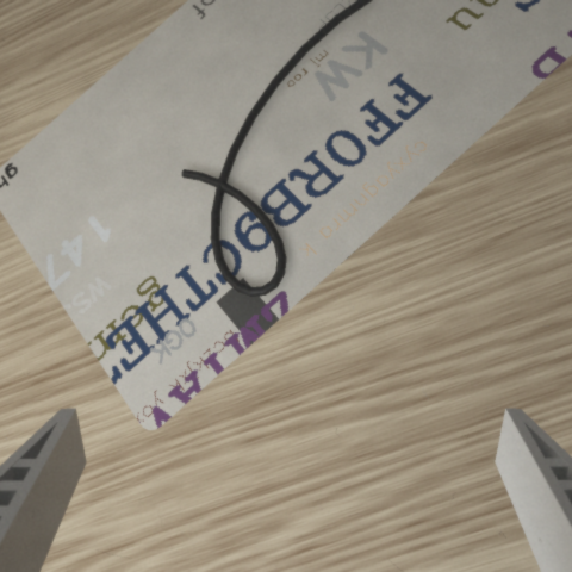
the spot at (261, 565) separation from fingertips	205 millimetres
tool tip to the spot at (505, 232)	232 millimetres
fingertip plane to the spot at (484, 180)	225 millimetres
